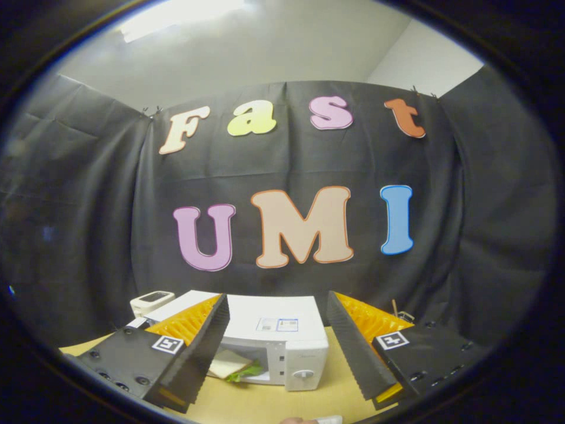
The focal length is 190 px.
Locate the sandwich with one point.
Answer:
[235,368]

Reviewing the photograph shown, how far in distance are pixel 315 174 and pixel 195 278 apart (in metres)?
0.672

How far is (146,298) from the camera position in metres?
0.560

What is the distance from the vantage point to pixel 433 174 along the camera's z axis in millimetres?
599

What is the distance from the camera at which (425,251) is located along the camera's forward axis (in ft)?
1.941

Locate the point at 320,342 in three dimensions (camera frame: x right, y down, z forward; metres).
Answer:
(0.073, 0.272, 0.260)

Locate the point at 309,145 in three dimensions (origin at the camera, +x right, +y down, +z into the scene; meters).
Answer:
(0.107, -0.294, 0.677)

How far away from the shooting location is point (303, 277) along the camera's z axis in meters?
0.637

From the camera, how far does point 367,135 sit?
25.80 inches

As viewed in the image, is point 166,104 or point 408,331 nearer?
point 408,331

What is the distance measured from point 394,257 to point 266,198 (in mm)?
557

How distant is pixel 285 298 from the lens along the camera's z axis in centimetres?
52.6

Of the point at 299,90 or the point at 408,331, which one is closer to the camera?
the point at 408,331

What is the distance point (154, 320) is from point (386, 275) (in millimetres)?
779

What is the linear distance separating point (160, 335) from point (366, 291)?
73.0 centimetres

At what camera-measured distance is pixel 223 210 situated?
0.677 m

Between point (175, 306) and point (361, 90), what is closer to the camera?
point (175, 306)

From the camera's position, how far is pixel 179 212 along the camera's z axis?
68.8 centimetres
